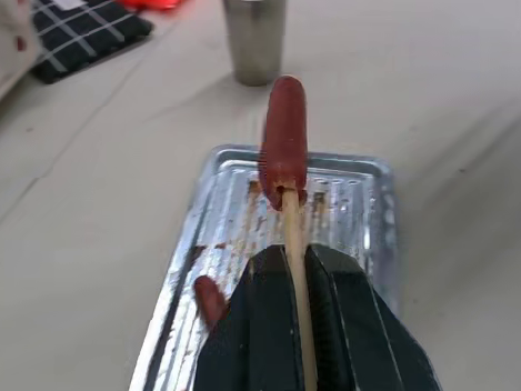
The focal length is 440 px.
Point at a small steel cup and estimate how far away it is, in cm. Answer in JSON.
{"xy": [253, 28], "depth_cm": 36.6}
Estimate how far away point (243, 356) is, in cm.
6.5
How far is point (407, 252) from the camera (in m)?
0.282
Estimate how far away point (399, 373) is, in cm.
6.2
